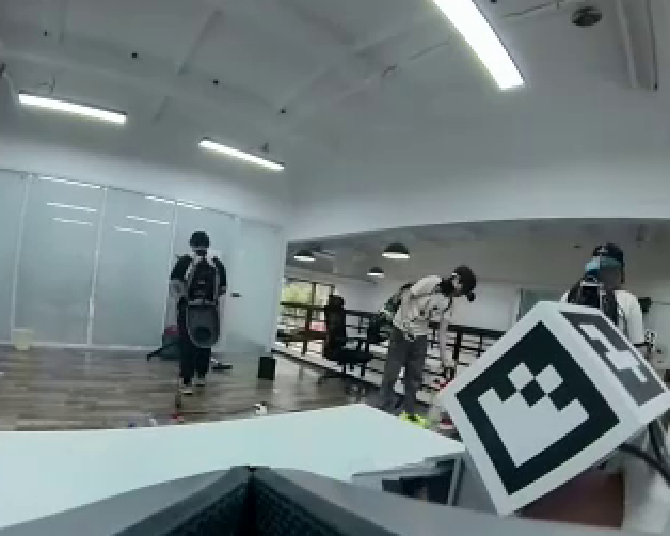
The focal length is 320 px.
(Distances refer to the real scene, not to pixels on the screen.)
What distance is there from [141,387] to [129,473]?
2.726 metres

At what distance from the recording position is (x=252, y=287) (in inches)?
208.55

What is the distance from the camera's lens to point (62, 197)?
3.279 meters

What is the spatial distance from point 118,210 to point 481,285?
596.5 cm

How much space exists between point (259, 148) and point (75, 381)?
4405 mm

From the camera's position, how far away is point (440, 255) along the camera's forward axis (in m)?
6.180

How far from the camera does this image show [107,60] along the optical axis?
2.845m

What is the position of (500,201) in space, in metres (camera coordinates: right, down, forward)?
(1.713, -0.697, 3.353)

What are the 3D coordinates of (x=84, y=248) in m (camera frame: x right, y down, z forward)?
(-3.279, -0.368, 3.468)

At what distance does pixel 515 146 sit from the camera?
3.295 meters

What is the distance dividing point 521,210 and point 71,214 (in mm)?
5268

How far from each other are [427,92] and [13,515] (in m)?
4.482

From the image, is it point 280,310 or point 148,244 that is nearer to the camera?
point 148,244

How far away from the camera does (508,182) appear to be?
3.319 metres

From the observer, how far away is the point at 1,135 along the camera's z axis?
2667mm

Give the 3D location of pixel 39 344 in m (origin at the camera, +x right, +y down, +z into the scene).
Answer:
(-3.767, 0.905, 2.944)

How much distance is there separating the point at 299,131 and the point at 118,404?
4.261m

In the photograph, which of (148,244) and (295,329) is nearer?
(148,244)

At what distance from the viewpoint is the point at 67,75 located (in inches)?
112.77

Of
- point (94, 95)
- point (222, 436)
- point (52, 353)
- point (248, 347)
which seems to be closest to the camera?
point (222, 436)

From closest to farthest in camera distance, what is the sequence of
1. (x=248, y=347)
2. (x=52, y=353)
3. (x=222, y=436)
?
(x=222, y=436)
(x=52, y=353)
(x=248, y=347)

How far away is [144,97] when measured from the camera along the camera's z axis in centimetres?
363.0

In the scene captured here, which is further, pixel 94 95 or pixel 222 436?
pixel 94 95
